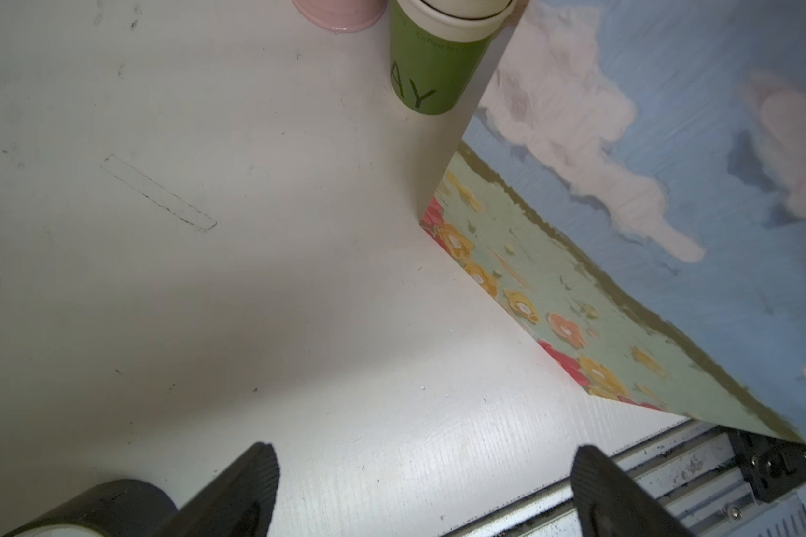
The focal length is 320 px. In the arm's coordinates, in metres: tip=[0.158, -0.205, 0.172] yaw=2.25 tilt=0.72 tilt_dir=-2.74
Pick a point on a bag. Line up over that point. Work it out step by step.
Bag: pixel (665, 193)
Where the gripper would land: (373, 400)
Error right in the image ≈ 0.080 m
Error up in the image ≈ 0.080 m
Image right, in the arm's axes = (cos(yaw), sin(yaw)) = (cos(2.25), sin(2.25)) = (-0.628, 0.778)
Image up, in the arm's axes = (-sin(yaw), cos(yaw)) = (-0.778, -0.628)
Move = error right × image right + error up × image up = 0.080 × (-0.628, 0.778) + 0.080 × (-0.778, -0.628) = (-0.112, 0.012) m
Target = tip + move = (0.158, -0.205) + (-0.112, 0.012) = (0.046, -0.193) m
Length of the move = √((-0.112)² + 0.012²) = 0.113 m
Lined up already (within 0.02 m)? 0.113 ≥ 0.02, so no
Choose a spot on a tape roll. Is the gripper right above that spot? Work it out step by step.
Tape roll: pixel (64, 532)
Where the gripper would land: (373, 400)
Error right in the image ≈ -0.172 m
Error up in the image ≈ -0.060 m
Image right, in the arm's axes = (cos(yaw), sin(yaw)) = (cos(2.25), sin(2.25)) = (-0.628, 0.778)
Image up, in the arm's axes = (-sin(yaw), cos(yaw)) = (-0.778, -0.628)
Move = error right × image right + error up × image up = -0.172 × (-0.628, 0.778) + (-0.060) × (-0.778, -0.628) = (0.155, -0.096) m
Target = tip + move = (0.158, -0.205) + (0.155, -0.096) = (0.313, -0.301) m
Length of the move = √(0.155² + (-0.096)²) = 0.182 m
Lined up (within 0.02 m)? 0.182 ≥ 0.02, so no
